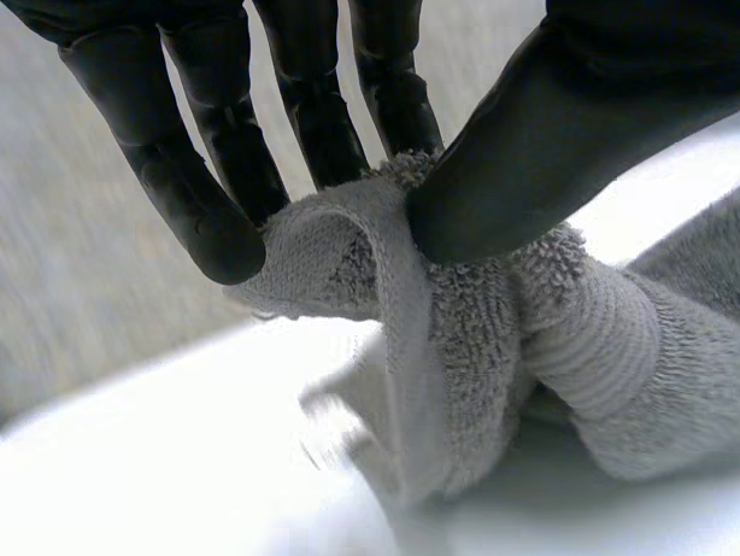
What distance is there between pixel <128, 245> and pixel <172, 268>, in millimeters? about 61 millimeters
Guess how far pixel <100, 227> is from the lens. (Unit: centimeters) about 59.0 centimeters
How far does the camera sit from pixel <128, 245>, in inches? about 23.8 inches
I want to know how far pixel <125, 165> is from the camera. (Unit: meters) about 0.587 meters
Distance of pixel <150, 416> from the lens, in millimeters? about 458 millimeters
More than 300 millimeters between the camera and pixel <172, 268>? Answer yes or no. yes
